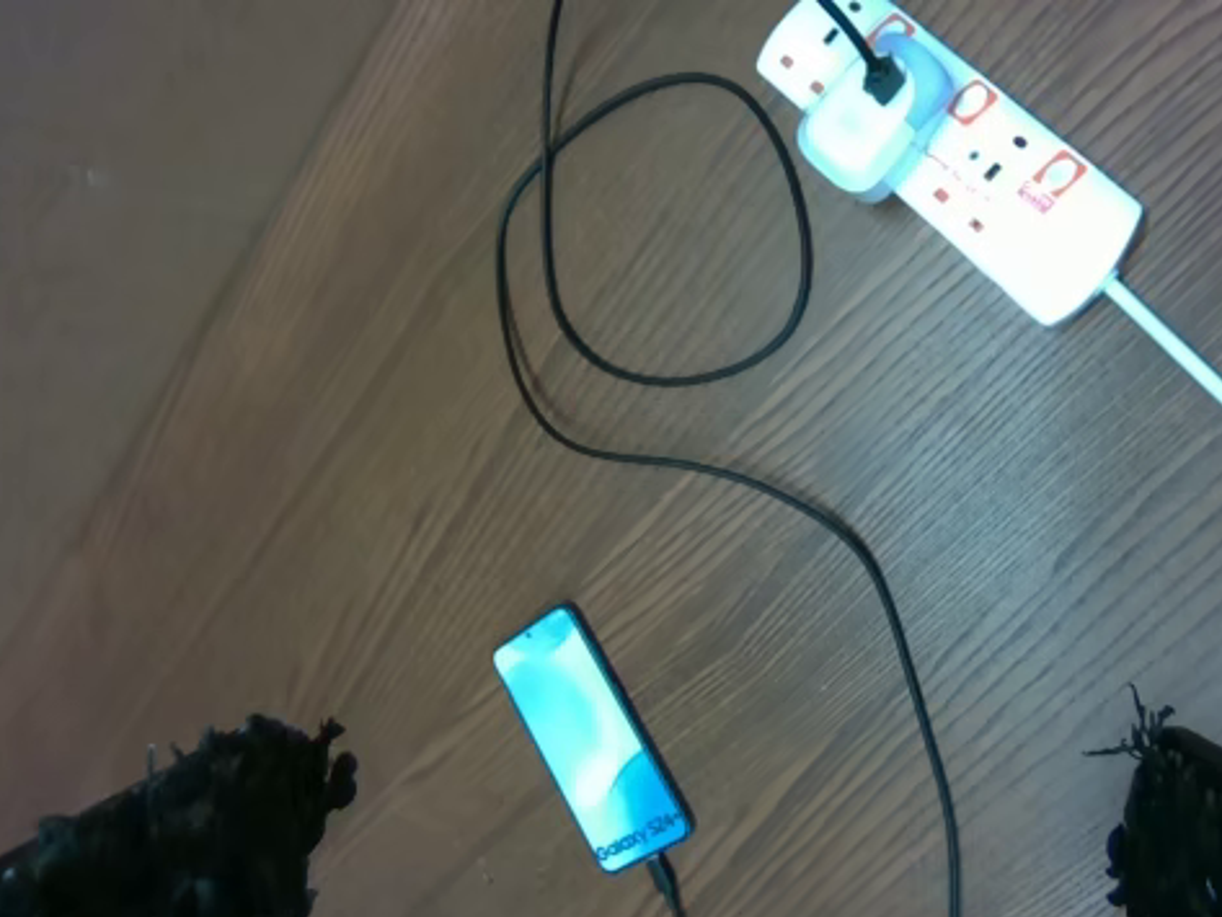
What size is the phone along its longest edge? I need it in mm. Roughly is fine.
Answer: about 159 millimeters
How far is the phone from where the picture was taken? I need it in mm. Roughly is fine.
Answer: about 524 millimeters
